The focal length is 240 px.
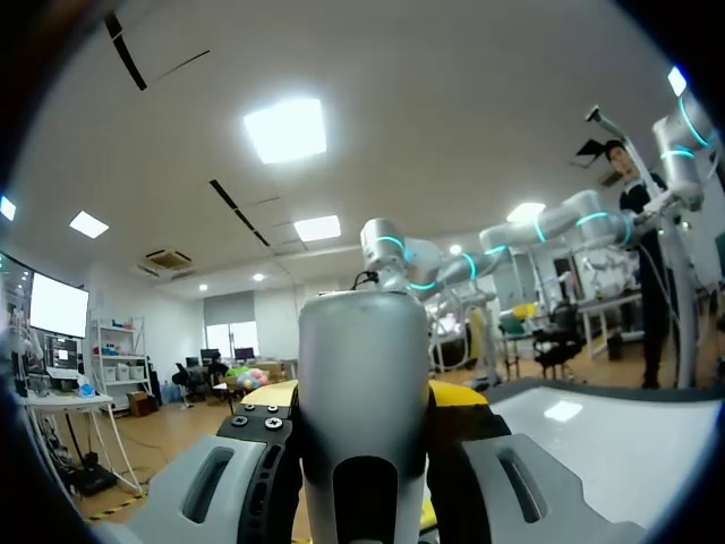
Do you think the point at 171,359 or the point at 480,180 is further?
the point at 171,359

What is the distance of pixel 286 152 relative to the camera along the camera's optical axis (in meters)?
1.74

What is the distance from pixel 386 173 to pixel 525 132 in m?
1.68

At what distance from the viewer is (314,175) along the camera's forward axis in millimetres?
2260

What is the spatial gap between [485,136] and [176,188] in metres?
3.22

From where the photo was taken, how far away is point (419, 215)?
3.51 metres

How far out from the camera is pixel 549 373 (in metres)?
2.10

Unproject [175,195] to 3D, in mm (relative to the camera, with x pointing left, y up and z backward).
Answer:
(2045, 901, -1807)

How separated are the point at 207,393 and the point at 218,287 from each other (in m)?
2.27

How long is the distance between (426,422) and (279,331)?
5.06 m

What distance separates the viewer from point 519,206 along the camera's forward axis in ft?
11.54

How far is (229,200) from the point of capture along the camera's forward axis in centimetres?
223.4

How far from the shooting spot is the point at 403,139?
6.452 feet

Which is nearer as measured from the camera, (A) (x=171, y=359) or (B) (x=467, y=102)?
(B) (x=467, y=102)

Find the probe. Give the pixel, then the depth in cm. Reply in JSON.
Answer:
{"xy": [365, 397], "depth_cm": 7.1}

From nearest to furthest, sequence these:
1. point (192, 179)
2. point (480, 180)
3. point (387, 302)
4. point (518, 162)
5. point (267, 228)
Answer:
point (387, 302) → point (192, 179) → point (518, 162) → point (480, 180) → point (267, 228)

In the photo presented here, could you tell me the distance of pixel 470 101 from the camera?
4.946ft

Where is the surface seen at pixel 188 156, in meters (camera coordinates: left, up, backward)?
(1.581, 1.088, -1.457)
